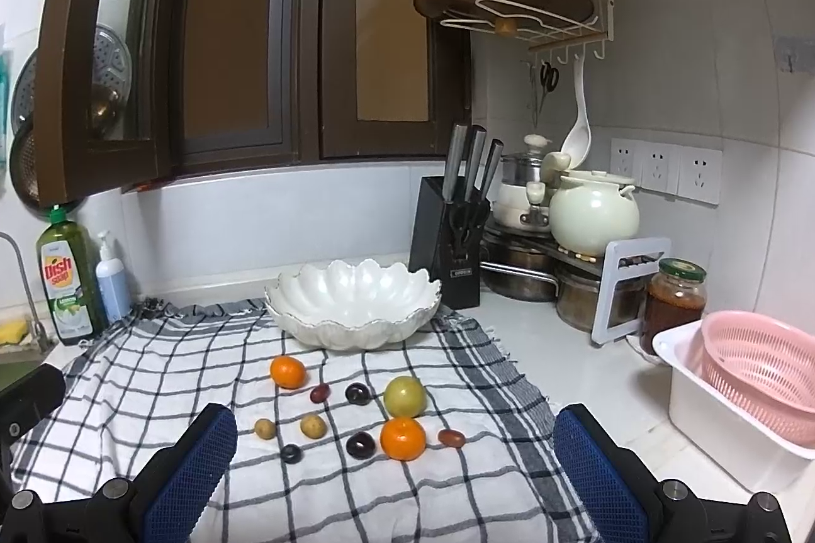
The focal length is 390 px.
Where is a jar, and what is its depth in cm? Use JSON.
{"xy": [673, 301], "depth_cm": 46.3}
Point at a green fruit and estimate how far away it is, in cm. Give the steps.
Pixel: (406, 396)
Opposite edges: (383, 396), (425, 396)
Size in pixels = 425 - 383 = 42 px
Physical size: about 4.6 cm
Distance = focal length * physical size / size in pixels = 390 * 4.6 / 42 = 42.7 cm
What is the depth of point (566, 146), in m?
0.638
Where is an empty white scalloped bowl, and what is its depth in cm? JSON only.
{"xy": [354, 306], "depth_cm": 70.3}
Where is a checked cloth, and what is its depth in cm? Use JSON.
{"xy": [327, 512], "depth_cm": 29.2}
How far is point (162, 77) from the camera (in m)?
0.560
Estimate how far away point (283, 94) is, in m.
0.772
